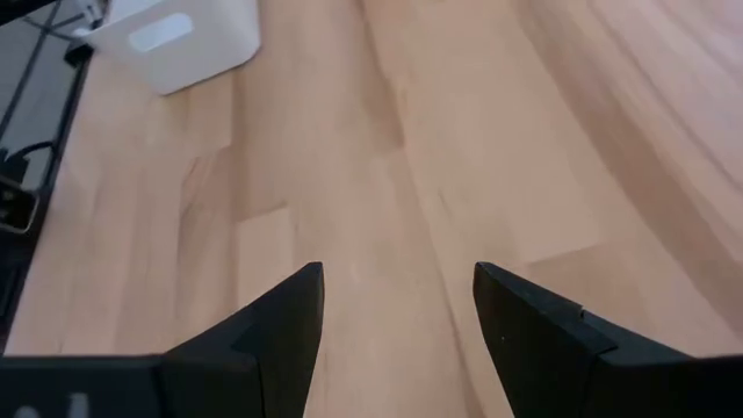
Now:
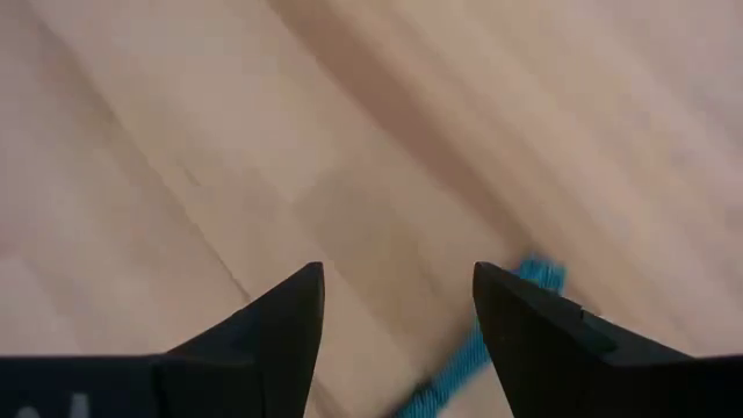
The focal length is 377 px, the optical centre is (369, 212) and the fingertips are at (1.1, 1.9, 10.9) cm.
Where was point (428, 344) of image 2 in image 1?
out of view
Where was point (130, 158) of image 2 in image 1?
[399, 174]
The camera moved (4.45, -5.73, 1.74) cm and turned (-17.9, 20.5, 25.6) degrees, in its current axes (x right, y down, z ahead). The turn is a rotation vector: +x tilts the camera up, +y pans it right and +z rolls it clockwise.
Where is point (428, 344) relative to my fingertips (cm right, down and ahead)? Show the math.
Same point in image 1: out of view, so can't triangulate
Depth ≈ 19.5 cm
Right of the camera = (x - centre x) × depth / focal length = (428 - 369) × 19.5 / 377 = 3.1 cm
Down from the camera = (y - centre y) × depth / focal length = (344 - 212) × 19.5 / 377 = 6.8 cm
Offset = (right, down, depth) - fingertips = (3.1, 6.8, 19.5) - (1.1, 1.9, 10.9) = (2.0, 4.9, 8.6) cm
Would the fingertips close on that exact spot? no
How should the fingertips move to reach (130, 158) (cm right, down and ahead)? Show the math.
Same point in image 1: (399, 174)
Lens distortion: small
With the camera's turn undone = (399, 174) rotated by (17.9, -20.5, -25.6) degrees = (210, 67)
Shift in y = 67 - 158 = -91 px
Pixels from centre = 67 - 212 = -145 px
Depth = (focal length × move down - pixels from centre × move ahead) / shift = (377 × (-5.73) - (-145) × 1.74) / (-91) = (-2160.21 - (-252.3)) / (-91) = -1907.91 / (-91) = 21.0 cm
Right of the camera ≈ -13.5 cm
Down from the camera ≈ -3.0 cm
Offset = (right, down, depth) - fingertips = (-13.5, -3.0, 21.0) - (1.1, 1.9, 10.9) = (-14.6, -4.9, 10.1) cm
Would the fingertips close on that exact spot? no
